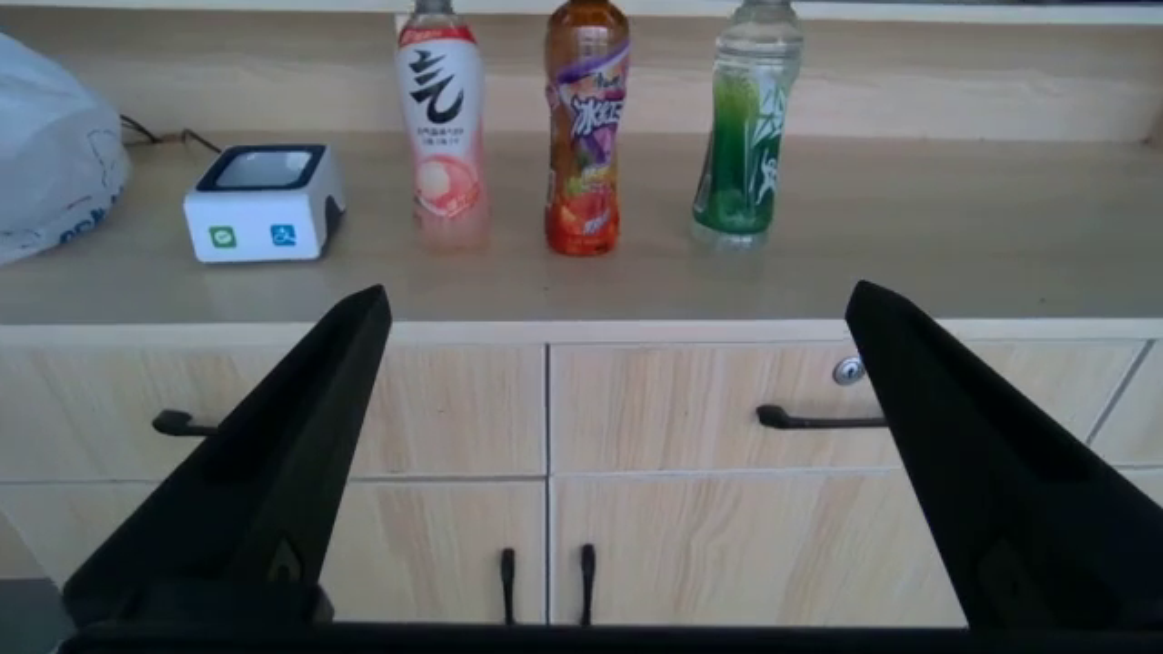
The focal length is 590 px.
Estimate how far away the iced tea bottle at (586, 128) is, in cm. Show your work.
Physical size ≈ 5.1 cm
Edge pixels: (551, 128), (618, 128)
Size in the image = 618 − 551 = 67 px
Distance from the camera = focal length × physical size / size in the image = 590 × 5.1 / 67 = 44.9 cm
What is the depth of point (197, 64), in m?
0.759
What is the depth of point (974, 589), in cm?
8.4
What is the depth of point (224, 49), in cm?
74.9
